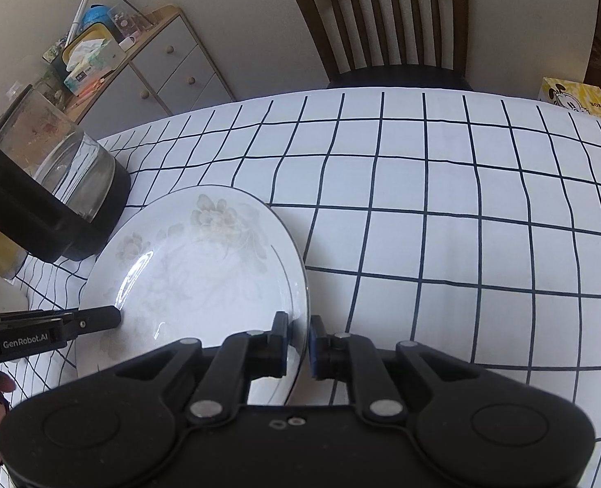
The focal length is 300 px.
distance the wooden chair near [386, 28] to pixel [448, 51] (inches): 7.3
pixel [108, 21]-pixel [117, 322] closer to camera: pixel [117, 322]
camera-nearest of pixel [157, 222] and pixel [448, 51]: pixel [157, 222]
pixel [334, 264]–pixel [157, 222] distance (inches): 5.4
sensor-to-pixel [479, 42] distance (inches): 24.3
